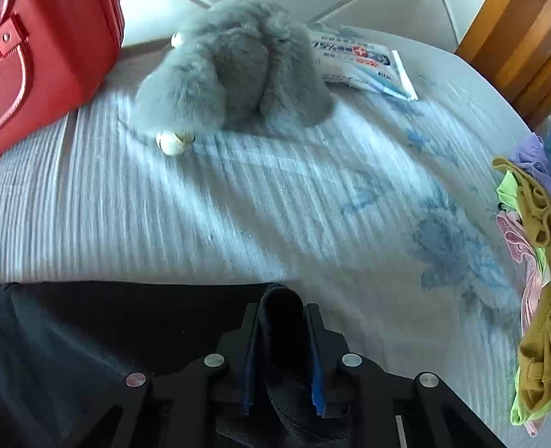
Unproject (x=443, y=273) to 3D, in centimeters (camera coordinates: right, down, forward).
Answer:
(11.5, 3.2, 14.7)

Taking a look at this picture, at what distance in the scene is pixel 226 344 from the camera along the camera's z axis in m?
0.081

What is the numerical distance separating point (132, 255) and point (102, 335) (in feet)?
0.175

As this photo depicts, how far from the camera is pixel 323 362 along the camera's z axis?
73 mm

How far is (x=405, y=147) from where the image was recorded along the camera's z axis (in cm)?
18.2

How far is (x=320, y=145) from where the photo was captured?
17.6 cm

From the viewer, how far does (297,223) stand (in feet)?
0.506

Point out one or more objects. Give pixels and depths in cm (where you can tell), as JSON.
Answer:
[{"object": "grey plush toy", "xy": [232, 74], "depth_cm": 14.2}, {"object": "red hard case", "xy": [24, 66]}, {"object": "wipes pack", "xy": [362, 61], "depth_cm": 20.1}, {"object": "black garment", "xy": [73, 337], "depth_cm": 11.0}]

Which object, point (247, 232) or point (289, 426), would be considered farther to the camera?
point (247, 232)

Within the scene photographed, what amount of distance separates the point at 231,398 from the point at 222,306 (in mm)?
74

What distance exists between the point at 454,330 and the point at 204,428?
6.54 inches

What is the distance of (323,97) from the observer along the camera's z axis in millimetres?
189

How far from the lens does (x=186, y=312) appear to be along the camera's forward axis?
4.92 inches

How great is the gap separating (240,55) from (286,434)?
0.731 ft

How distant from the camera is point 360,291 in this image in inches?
5.55

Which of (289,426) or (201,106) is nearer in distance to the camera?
(289,426)

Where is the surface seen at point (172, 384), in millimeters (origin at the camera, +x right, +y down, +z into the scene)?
(-31, 46, 61)

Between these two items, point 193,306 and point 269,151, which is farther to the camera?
point 269,151
